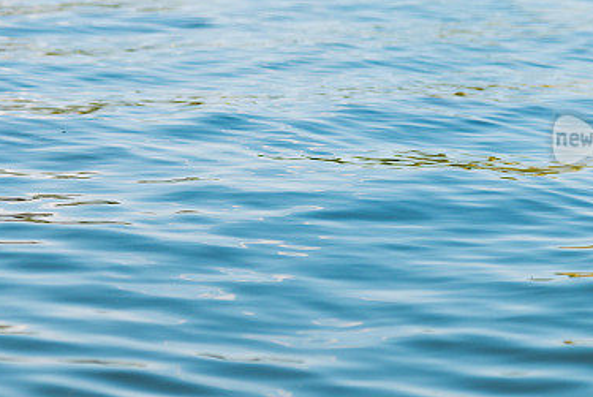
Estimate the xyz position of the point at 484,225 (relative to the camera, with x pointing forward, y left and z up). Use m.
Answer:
(6.15, -0.82, -0.12)

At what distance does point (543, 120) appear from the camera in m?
7.98

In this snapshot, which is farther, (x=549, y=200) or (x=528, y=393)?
(x=549, y=200)

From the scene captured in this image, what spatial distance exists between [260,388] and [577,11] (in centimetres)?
745

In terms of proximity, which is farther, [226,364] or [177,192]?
[177,192]

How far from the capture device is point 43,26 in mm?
10476

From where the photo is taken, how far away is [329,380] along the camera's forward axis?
4520 mm

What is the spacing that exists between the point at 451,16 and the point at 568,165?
13.3 feet

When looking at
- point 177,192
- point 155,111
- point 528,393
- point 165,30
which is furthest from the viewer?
point 165,30

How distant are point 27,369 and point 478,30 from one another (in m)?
6.56

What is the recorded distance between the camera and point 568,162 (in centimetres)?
715

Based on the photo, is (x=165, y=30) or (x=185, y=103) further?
(x=165, y=30)

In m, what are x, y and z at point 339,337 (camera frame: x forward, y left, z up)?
(4.87, -0.15, -0.48)

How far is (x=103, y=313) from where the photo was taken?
16.5ft

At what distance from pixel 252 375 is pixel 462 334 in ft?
2.69

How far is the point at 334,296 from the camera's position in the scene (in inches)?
207

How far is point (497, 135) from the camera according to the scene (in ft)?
25.2

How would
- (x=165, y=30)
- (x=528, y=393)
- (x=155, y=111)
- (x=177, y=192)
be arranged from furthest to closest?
(x=165, y=30), (x=155, y=111), (x=177, y=192), (x=528, y=393)

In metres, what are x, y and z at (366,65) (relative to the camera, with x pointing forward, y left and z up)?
(9.29, -0.46, 0.88)

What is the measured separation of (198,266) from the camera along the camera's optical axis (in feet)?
18.2

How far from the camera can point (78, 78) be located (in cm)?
883

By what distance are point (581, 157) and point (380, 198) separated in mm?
1351

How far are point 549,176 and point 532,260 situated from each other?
125 centimetres
